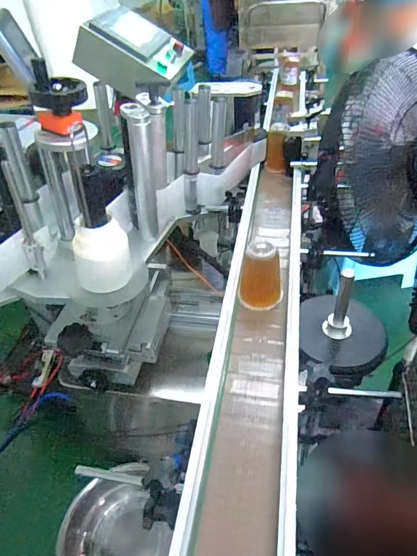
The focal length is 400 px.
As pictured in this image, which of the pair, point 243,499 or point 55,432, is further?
point 55,432

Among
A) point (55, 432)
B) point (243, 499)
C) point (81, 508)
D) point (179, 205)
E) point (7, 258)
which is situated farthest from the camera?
point (55, 432)

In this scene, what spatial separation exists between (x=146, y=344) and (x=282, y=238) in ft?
1.439

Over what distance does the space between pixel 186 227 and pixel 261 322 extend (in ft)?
1.846

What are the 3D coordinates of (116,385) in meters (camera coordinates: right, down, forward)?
(-0.237, 0.275, 1.026)

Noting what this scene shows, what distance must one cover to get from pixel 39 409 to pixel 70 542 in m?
0.524

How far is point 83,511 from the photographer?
131.3 centimetres

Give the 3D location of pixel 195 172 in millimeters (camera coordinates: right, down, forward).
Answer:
(-30, -248, 934)

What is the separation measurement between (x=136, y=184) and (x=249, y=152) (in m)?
0.401

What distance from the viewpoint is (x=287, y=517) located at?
45.6cm

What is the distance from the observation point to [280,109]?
134.8 cm

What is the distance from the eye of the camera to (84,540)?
1289 mm

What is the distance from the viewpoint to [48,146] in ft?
2.397

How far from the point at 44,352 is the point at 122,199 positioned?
3.648ft

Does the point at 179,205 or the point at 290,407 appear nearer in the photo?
the point at 290,407

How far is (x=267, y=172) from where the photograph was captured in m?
1.169

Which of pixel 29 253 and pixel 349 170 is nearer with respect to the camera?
pixel 29 253

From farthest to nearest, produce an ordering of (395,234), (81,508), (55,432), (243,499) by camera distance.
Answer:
(55,432) > (81,508) > (395,234) > (243,499)

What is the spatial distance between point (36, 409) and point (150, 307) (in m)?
0.897

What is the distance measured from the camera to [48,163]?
746mm

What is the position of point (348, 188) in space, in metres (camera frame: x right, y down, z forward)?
(0.310, -0.197, 0.880)

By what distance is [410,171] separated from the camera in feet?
2.649

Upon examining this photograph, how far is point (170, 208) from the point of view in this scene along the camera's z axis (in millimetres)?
935
